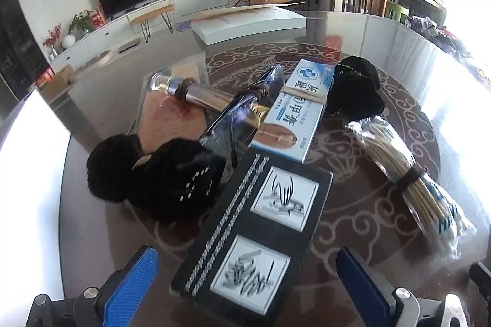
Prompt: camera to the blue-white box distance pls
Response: 0.165 metres.

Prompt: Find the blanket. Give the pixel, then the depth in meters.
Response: I don't see the blanket anywhere in the frame.

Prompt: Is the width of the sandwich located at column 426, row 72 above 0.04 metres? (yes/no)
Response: I don't see any sandwich in this image.

